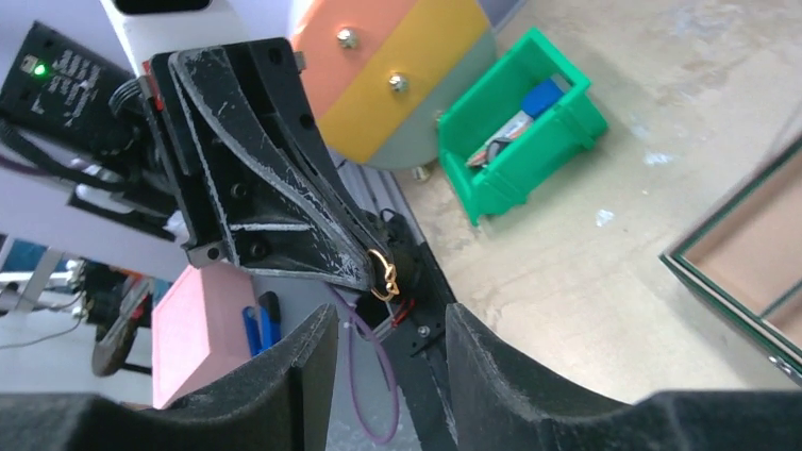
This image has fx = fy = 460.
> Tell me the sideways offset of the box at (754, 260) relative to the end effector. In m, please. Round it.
Roughly 0.25 m right.
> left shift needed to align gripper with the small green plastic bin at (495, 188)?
no
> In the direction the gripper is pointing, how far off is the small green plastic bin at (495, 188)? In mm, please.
Around 276 mm to go.
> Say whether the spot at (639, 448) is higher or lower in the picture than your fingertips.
The spot at (639, 448) is lower in the picture.
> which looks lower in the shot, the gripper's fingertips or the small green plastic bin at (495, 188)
In the shot, the gripper's fingertips appear lower than the small green plastic bin at (495, 188).
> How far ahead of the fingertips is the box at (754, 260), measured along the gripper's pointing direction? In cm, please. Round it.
The box at (754, 260): 12 cm.
